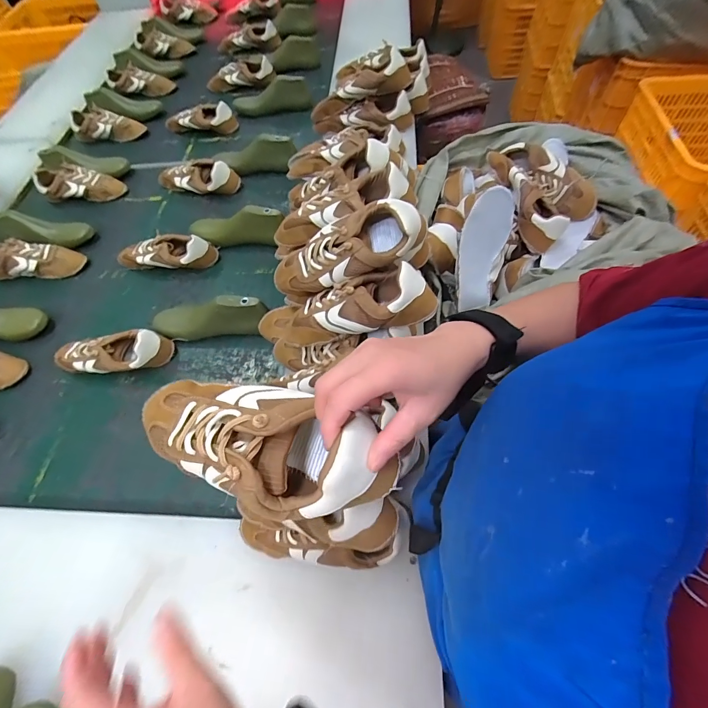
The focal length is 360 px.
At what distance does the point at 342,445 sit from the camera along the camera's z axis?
24.0 cm

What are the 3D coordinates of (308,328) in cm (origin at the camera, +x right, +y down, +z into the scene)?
(-6.5, -3.6, 51.1)

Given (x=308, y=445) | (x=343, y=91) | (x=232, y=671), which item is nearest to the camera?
(x=308, y=445)

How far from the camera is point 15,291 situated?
2.783 feet

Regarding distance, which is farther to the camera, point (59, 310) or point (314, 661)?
point (59, 310)

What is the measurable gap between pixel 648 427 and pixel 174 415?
0.318m

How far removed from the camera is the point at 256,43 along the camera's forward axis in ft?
4.416

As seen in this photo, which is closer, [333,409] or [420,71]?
[333,409]

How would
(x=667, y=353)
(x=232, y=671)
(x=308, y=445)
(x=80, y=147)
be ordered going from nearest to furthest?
1. (x=667, y=353)
2. (x=308, y=445)
3. (x=232, y=671)
4. (x=80, y=147)

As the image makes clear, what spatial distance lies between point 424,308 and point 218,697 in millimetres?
408

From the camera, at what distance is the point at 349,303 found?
0.489 meters

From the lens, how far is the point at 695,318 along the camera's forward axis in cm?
18.6

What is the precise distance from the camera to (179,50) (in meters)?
1.403

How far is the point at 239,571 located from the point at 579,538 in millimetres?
446

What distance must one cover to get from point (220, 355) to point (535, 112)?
2.514m

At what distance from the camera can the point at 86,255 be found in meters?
0.888

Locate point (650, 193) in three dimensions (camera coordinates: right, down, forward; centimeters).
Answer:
(55.5, -30.0, 67.7)

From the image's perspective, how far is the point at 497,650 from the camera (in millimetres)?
178

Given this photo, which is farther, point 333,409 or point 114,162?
point 114,162

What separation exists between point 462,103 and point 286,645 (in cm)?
166.3

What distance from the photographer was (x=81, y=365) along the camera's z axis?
2.222ft

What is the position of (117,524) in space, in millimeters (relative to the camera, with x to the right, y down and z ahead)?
(-356, 257, 545)

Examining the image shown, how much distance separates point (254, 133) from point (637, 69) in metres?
1.232
